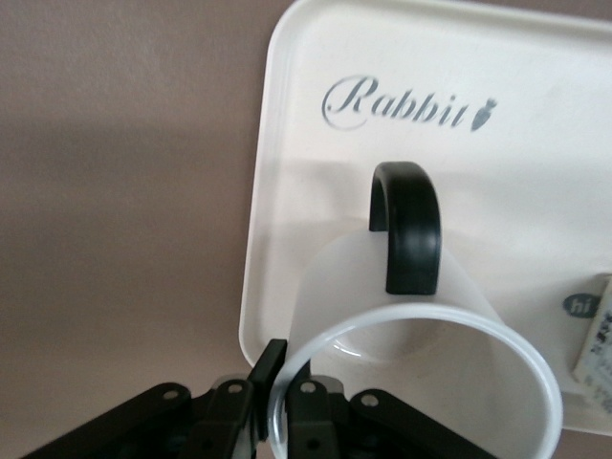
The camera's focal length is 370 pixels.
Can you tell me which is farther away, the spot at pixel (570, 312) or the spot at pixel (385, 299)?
the spot at pixel (570, 312)
